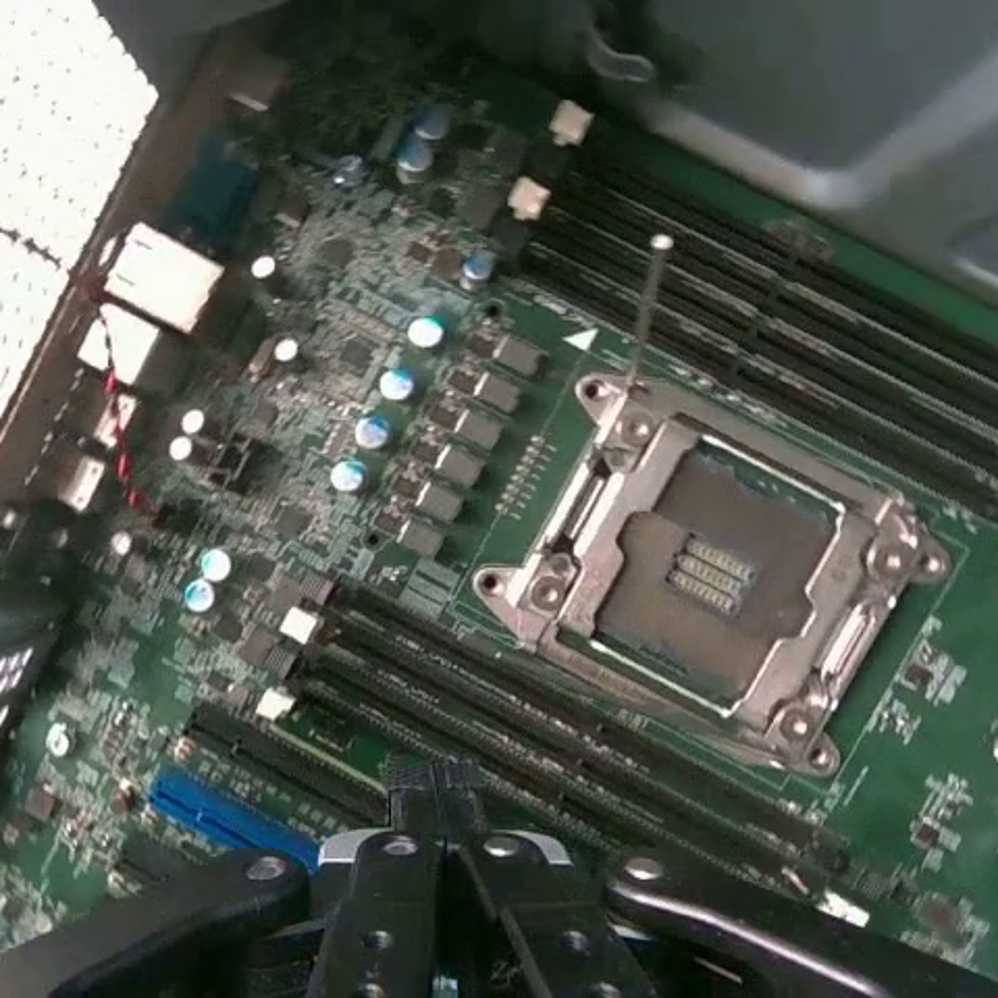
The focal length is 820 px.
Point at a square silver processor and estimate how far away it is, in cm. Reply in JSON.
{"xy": [712, 576], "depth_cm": 20.7}
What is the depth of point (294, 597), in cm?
21.1
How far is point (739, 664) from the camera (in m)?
0.205
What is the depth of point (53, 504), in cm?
21.0
